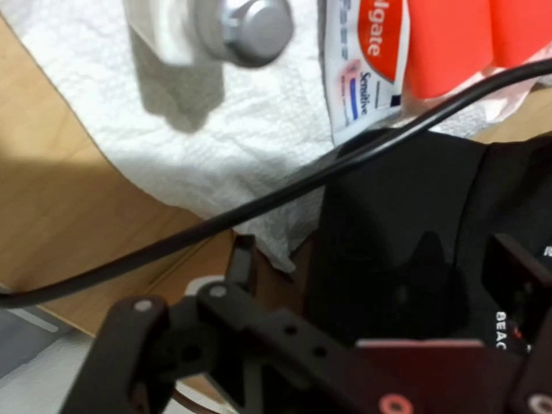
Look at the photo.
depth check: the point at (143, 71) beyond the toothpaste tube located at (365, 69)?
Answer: No.
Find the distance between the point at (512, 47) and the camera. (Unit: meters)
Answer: 0.196 m.
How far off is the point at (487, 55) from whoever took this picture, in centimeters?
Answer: 19.3 cm.
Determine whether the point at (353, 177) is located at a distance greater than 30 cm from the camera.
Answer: No.
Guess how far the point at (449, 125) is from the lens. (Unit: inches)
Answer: 8.8 in.
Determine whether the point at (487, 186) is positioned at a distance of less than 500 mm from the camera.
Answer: Yes.
